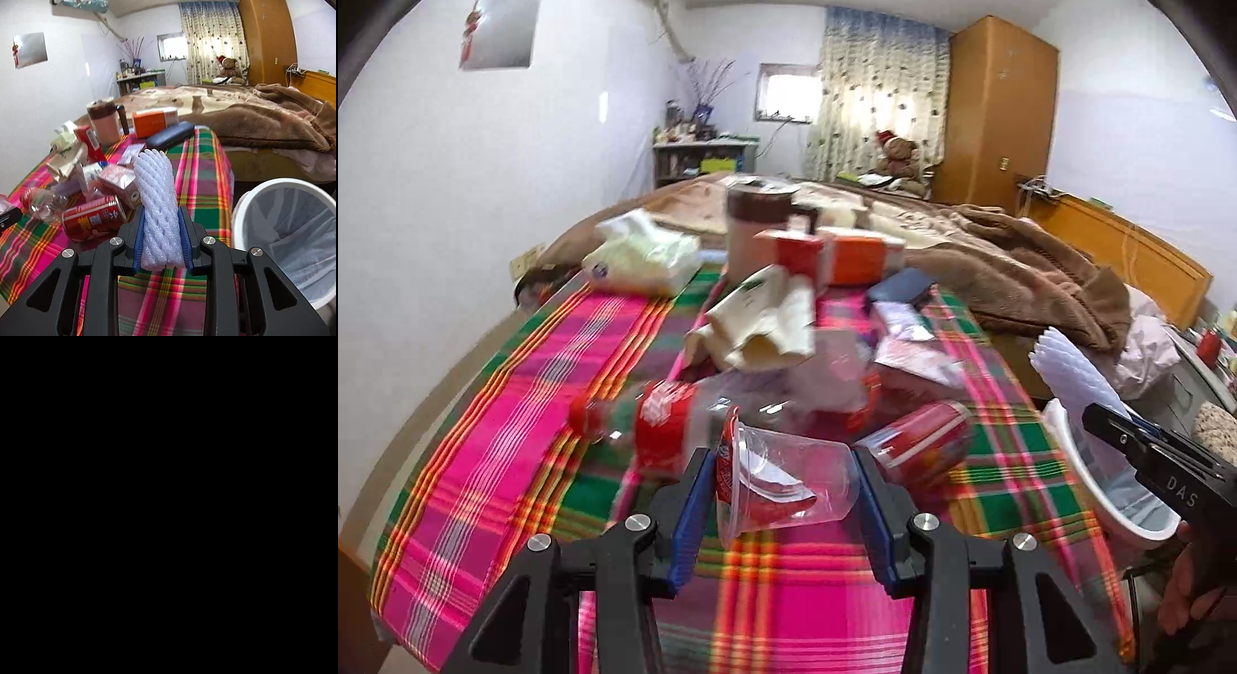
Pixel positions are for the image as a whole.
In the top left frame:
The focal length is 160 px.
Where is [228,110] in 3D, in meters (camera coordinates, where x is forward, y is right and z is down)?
(0.638, 0.270, -0.253)

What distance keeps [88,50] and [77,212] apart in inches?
89.12

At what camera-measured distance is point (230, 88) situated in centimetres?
149.2

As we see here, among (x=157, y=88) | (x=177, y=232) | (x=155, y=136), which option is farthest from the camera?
(x=157, y=88)

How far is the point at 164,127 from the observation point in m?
0.441

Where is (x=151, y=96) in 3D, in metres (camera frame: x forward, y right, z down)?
(1.340, -0.145, -0.650)

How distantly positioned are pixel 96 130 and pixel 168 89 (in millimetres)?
1425

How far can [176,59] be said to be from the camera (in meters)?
2.237

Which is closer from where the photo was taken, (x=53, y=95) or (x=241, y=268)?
(x=241, y=268)

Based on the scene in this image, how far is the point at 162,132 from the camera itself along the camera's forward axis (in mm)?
404

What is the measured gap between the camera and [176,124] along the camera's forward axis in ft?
1.416

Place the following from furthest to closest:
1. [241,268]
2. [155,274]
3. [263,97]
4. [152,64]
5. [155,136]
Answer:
[152,64] > [263,97] > [155,136] > [155,274] > [241,268]

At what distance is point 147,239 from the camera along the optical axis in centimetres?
8.8

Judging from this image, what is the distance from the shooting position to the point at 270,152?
55.1cm

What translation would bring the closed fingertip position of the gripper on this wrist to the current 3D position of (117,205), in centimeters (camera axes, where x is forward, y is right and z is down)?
(6.2, -5.8, 0.7)

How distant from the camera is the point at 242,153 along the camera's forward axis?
1.936ft

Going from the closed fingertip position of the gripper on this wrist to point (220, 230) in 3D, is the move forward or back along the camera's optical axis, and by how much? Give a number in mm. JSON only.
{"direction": "forward", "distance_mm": 62}

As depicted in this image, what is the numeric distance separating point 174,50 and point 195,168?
2731mm

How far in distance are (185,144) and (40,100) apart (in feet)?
4.974

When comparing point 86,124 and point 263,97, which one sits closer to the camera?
point 86,124

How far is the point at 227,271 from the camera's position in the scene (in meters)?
0.054

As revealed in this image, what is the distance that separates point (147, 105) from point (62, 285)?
3.693 feet

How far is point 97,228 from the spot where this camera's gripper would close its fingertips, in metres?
0.103

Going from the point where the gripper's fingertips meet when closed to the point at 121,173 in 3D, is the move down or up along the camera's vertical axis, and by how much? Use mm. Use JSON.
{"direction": "up", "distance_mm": 32}

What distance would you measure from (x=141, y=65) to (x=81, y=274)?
301.5 centimetres

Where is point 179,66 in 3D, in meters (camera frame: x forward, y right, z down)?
(2.299, 0.224, -1.710)

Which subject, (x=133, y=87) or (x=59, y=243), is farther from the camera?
(x=133, y=87)
